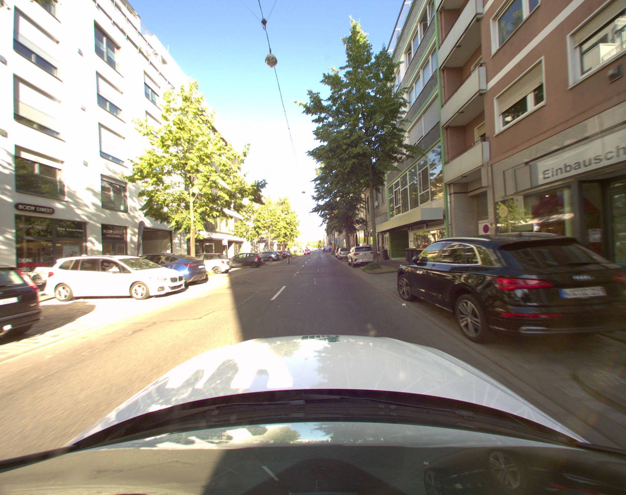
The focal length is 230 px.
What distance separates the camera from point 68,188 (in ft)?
39.0

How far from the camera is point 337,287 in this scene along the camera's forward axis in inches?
347

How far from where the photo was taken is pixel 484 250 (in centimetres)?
360

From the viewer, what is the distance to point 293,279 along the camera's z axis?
11.5 metres

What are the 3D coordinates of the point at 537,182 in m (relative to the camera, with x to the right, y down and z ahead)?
(6.46, -1.84, 6.88)

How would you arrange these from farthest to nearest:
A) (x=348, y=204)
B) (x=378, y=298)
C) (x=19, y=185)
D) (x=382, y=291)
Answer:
(x=348, y=204)
(x=19, y=185)
(x=382, y=291)
(x=378, y=298)

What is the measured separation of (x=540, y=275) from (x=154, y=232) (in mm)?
24795

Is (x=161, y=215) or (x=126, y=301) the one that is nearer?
(x=126, y=301)

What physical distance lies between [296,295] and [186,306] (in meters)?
3.16

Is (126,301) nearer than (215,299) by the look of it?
No

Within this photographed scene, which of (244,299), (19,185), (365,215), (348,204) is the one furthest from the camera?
(365,215)

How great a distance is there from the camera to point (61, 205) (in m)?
11.5

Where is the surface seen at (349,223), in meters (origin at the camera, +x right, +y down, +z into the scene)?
(3.66, -2.54, 26.49)

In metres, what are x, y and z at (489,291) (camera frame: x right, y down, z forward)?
(2.39, 0.63, 3.24)

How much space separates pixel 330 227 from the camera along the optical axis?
163 ft

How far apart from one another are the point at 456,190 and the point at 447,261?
880 cm

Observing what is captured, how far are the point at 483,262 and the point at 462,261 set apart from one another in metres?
0.43

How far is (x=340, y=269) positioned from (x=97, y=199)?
15.0 metres

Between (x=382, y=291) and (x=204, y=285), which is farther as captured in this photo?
(x=204, y=285)

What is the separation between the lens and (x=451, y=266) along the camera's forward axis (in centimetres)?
419

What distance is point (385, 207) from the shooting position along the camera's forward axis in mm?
22740

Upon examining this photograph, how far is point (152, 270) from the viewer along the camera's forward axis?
8.73 meters

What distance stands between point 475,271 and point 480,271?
155 mm
